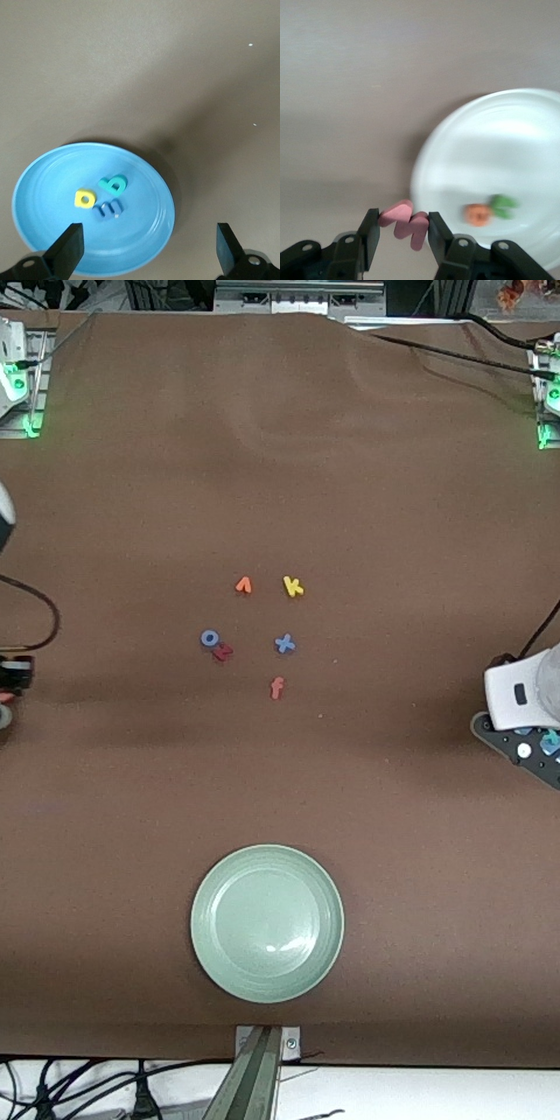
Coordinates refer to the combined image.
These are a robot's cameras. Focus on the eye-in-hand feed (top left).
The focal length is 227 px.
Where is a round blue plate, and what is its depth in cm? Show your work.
Location: (41, 174)
Edge pixels: (24, 170), (164, 246)
Span in pixels = sqrt((164 - 24)**2 + (246 - 170)**2) = 159 px
Actual span ~ 19.6 cm
Distance from the camera = focal length * actual span / span in pixels = 227 * 19.6 / 159 = 28.0 cm
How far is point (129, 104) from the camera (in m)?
0.263
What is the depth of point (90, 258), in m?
0.315
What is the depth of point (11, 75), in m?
0.247
